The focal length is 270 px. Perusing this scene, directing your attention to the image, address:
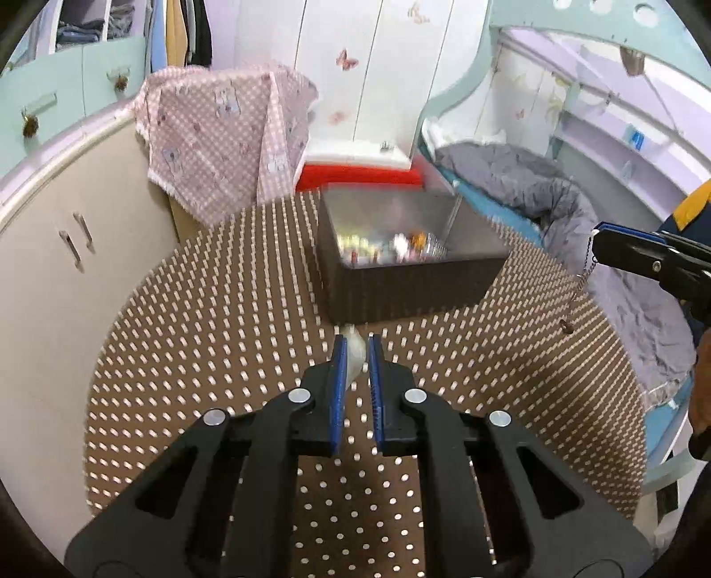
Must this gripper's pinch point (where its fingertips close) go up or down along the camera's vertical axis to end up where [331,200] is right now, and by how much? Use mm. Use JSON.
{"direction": "up", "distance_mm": 98}

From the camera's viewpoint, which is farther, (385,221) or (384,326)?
(385,221)

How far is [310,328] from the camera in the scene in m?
0.202

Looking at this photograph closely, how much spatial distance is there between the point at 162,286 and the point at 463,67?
1.800 meters

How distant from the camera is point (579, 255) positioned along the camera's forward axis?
0.652 m

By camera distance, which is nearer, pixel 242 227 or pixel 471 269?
pixel 471 269

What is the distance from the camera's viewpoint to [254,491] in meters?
0.042

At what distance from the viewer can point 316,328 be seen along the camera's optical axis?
0.667 ft

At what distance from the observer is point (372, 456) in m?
0.140

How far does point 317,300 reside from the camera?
0.222m

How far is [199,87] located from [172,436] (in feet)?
2.973

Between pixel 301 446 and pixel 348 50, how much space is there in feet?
5.351

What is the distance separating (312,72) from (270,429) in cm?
160.6

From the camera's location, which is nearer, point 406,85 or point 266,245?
point 266,245

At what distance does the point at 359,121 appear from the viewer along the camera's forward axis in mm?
1434

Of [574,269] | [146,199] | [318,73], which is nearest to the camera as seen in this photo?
[574,269]

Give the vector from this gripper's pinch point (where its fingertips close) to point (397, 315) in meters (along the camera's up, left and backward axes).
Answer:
(0.003, -0.032, -0.083)

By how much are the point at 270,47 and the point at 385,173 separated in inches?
37.63

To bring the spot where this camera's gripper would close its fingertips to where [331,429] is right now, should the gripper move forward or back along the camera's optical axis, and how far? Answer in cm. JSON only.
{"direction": "back", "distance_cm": 6.2}

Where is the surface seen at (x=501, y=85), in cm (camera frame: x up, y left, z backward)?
(122.3, -93.6, -127.6)

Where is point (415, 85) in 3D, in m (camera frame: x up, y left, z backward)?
(1.101, -0.340, -1.294)

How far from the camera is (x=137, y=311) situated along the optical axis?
0.179 m

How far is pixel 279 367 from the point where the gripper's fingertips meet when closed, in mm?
76

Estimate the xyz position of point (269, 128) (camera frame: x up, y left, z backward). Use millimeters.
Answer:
(441, 262, -714)

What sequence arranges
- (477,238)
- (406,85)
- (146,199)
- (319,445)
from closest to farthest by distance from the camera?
(319,445)
(477,238)
(146,199)
(406,85)

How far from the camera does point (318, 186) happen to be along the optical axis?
133.0 cm
